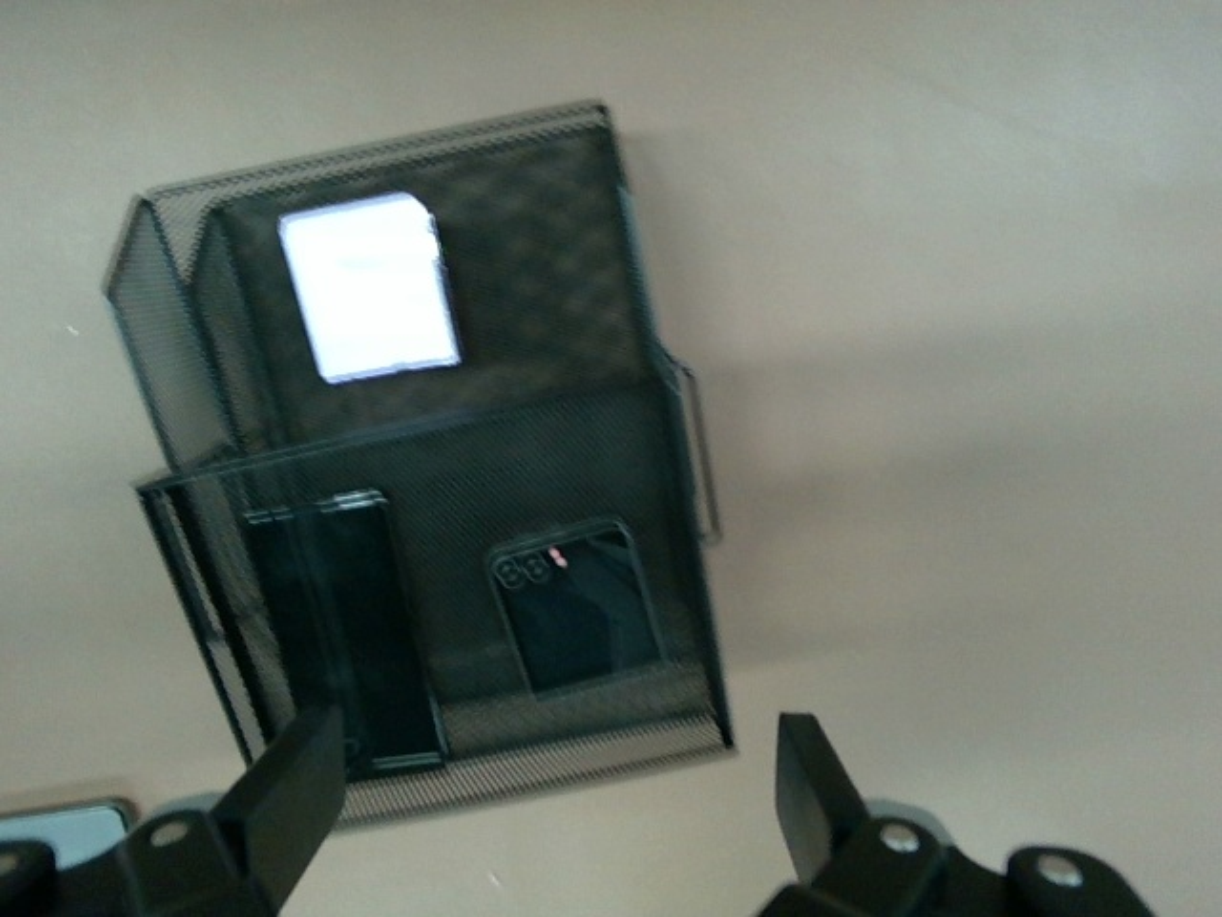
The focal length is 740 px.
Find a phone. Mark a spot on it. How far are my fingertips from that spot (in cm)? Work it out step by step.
Where the fingertips would meet: pixel (567, 730), depth ≈ 16.4 cm
Phone: pixel (325, 554), depth ≈ 36.5 cm
Ahead = object depth - fingertip depth = 36.5 - 16.4 = 20.1 cm
Right of the fingertips ≈ -13.3 cm
Down from the fingertips ≈ -1.3 cm
Straight-line distance = √(ahead² + right² + down²) = √(20.1² + (-13.3)² + (-1.3)²) = 24.1 cm
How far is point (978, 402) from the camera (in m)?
0.499
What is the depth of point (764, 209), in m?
0.462
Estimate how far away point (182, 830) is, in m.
0.107
